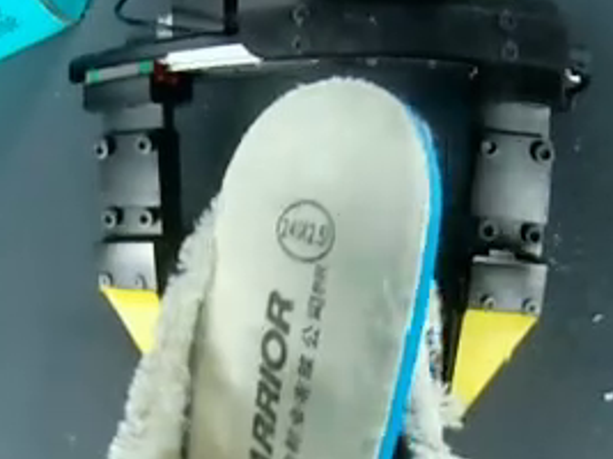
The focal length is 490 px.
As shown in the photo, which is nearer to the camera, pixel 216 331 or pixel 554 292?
pixel 216 331

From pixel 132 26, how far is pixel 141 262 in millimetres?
131

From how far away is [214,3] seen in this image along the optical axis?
12.2 centimetres

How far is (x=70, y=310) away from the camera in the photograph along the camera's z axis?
0.179m

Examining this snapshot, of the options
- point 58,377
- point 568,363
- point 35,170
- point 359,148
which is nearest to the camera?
point 359,148

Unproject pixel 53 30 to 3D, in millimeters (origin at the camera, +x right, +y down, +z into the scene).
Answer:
(-123, -109, 210)

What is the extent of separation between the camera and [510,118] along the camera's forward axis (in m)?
0.111

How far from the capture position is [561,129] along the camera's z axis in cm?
15.3

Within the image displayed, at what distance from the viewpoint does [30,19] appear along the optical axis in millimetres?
196

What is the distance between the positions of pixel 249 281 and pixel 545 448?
0.361ft

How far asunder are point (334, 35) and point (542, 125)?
0.054m

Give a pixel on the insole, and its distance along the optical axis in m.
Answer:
[299,441], 0.093 m

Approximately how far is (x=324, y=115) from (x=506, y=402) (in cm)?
10.3

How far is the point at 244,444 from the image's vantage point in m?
0.099

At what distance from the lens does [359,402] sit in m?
0.088

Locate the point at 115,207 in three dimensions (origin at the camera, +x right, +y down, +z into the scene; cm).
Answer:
(-5.4, -0.8, 13.3)

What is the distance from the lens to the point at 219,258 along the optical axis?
0.114m

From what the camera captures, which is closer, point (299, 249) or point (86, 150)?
point (299, 249)
